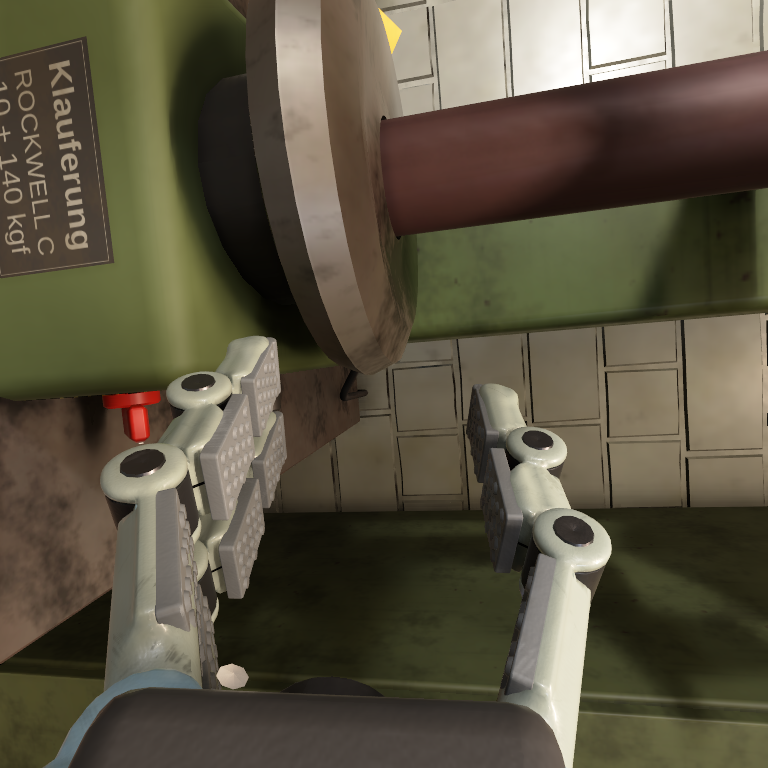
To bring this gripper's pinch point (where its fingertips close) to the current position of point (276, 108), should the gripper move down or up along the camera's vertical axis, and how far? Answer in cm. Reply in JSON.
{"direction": "up", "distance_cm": 10.4}

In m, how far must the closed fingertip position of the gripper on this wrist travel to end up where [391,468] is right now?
0.801

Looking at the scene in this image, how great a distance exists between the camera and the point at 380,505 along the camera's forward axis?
94.2cm

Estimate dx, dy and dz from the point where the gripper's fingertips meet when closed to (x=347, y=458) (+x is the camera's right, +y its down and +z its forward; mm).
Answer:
(-69, 137, 802)

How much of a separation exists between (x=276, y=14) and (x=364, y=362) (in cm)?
13.8

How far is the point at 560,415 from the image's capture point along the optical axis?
862mm

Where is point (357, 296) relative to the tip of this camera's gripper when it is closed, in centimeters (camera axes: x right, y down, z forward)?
(-0.8, -4.6, 4.9)

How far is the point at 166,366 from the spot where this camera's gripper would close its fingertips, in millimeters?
106

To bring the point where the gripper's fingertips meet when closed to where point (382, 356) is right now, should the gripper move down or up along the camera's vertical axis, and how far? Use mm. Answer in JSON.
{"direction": "up", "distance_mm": 24}

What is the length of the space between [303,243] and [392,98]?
0.159m

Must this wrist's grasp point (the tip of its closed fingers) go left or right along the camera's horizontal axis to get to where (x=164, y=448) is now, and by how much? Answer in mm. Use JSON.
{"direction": "left", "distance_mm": 40}

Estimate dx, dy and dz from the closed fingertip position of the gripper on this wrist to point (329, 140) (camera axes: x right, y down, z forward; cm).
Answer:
(-1.6, -9.5, 2.0)

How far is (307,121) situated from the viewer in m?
0.163

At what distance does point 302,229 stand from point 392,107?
6.14 inches

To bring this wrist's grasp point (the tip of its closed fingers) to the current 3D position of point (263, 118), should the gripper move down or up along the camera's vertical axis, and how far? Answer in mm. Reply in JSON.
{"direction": "up", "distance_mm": 102}

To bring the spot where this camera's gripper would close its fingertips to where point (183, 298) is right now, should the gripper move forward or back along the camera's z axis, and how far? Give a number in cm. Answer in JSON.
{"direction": "forward", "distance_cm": 5.8}

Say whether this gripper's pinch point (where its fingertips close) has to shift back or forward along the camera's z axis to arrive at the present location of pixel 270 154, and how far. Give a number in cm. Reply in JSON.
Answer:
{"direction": "forward", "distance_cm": 2.2}

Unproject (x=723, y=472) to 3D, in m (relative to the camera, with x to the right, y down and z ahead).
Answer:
(0.581, 0.151, 0.818)

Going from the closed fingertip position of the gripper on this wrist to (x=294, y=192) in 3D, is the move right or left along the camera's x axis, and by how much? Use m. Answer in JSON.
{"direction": "left", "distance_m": 0.029}

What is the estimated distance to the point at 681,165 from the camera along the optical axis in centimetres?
21.2
